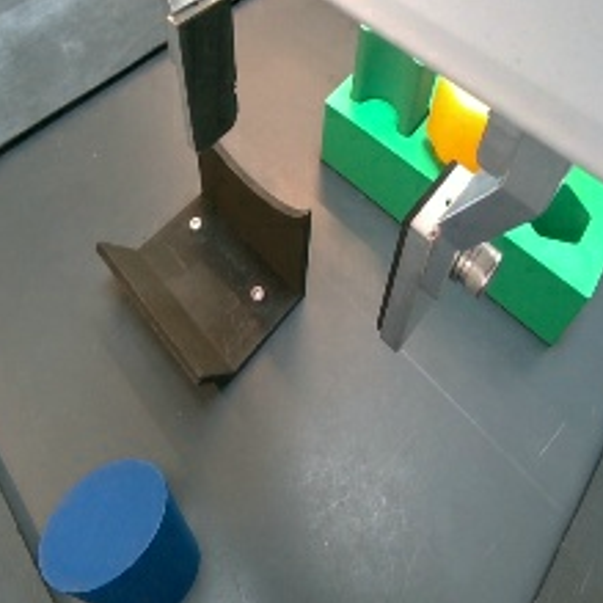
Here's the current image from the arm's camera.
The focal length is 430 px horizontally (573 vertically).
Q: Estimate depth: point (557, 334). No need to be exact.
A: 13 inches
Q: Are the camera and point (378, 469) more than 20 inches apart?
A: no
Q: At what distance from the camera does point (133, 290) appear? No need to be exact.
A: 12 inches
Q: i need the depth for point (48, 111)
No need to be exact.
A: 16 inches
Q: Of point (15, 362) and point (419, 128), which one is farther from the camera?
A: point (419, 128)
Q: From the camera, how far is point (273, 488)? No need to be exact.
A: 11 inches
